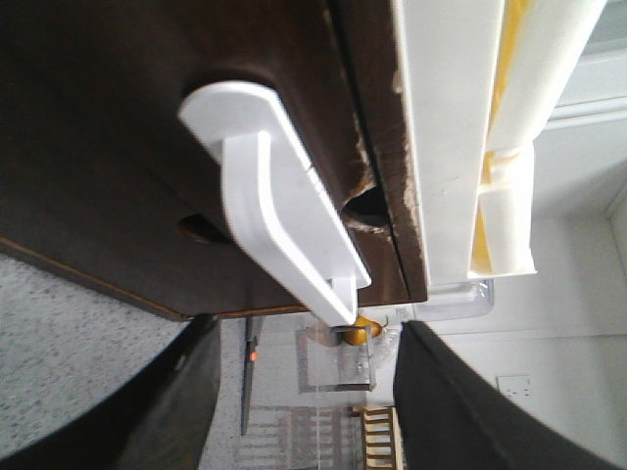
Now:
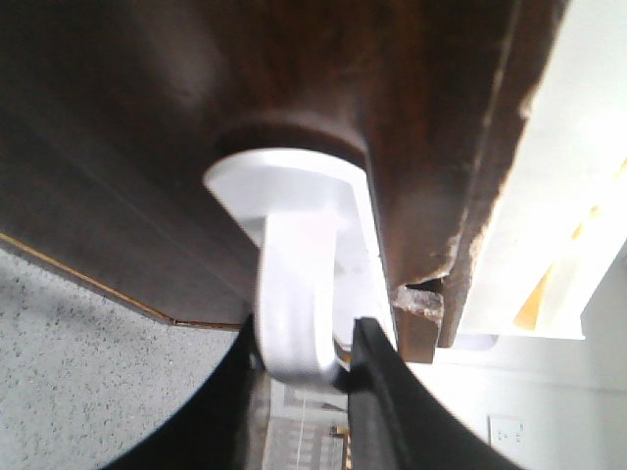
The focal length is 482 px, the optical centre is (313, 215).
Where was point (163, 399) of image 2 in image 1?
hidden
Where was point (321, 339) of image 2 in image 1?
moved
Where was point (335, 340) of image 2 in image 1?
moved
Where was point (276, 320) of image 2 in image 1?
moved
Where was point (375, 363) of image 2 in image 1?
on the gripper
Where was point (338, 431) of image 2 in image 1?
on the gripper
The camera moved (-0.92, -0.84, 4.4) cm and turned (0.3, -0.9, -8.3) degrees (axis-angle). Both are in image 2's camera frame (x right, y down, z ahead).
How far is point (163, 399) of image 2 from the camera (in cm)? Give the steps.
Same point in image 1: hidden, so can't triangulate
Depth ≈ 36.9 cm
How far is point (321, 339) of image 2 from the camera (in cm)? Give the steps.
Same point in image 1: it moved, so can't triangulate
Depth ≈ 9.5 cm
